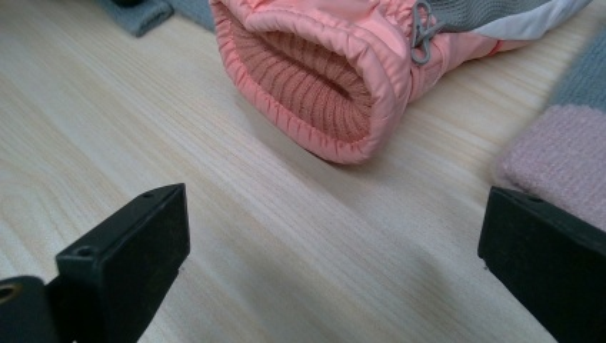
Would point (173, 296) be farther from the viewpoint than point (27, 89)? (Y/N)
N
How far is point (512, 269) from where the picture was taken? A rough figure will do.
0.08m
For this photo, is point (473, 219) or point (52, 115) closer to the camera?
point (473, 219)
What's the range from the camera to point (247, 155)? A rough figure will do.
0.14m
